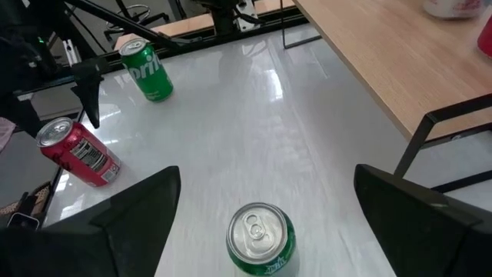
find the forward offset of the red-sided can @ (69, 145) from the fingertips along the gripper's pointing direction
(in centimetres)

23.6 centimetres.

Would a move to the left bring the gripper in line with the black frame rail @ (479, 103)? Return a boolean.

False

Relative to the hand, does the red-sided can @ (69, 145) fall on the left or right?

Left.

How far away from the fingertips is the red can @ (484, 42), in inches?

12.0 inches.

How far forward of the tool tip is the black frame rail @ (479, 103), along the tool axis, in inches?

3.7 inches.

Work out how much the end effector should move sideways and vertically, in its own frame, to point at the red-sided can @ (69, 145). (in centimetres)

Left by 26.5 centimetres, down by 7.9 centimetres.

